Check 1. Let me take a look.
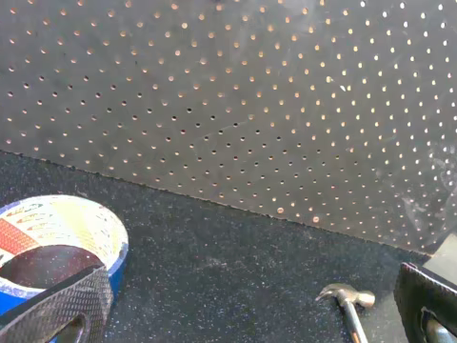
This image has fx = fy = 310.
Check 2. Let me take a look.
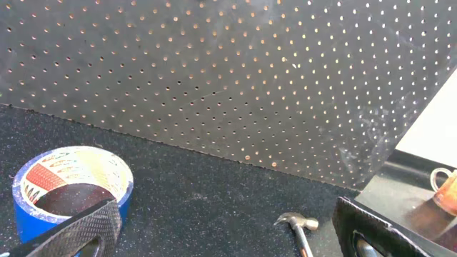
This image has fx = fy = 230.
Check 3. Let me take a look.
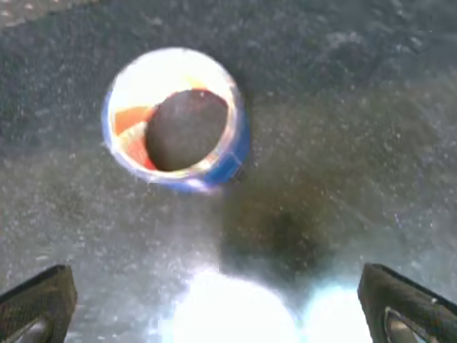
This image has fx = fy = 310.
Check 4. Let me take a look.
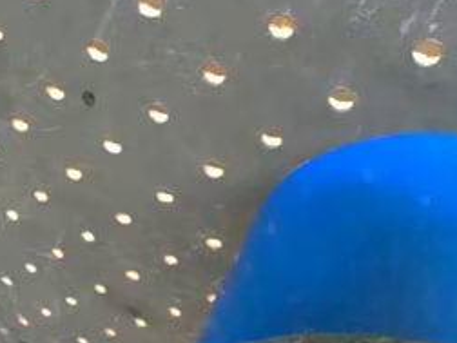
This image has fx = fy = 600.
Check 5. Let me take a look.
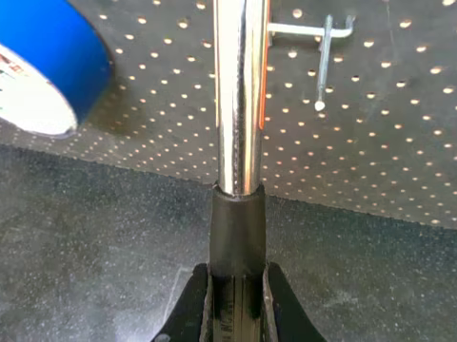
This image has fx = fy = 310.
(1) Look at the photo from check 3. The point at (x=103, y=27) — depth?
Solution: roughly 27 centimeters
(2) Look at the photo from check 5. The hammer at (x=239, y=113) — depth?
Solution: roughly 7 centimeters
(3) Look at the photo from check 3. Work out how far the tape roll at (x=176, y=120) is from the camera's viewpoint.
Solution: roughly 25 centimeters
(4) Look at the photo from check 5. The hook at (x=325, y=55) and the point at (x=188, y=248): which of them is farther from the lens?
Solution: the point at (x=188, y=248)
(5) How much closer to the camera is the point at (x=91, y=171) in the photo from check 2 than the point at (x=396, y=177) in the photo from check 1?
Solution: 12 centimeters
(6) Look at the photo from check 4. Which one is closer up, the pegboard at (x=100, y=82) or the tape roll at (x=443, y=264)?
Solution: the tape roll
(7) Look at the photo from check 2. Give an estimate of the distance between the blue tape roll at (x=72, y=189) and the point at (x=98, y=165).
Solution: roughly 4 centimeters
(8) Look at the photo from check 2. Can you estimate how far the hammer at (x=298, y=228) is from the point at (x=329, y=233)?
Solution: roughly 7 centimeters
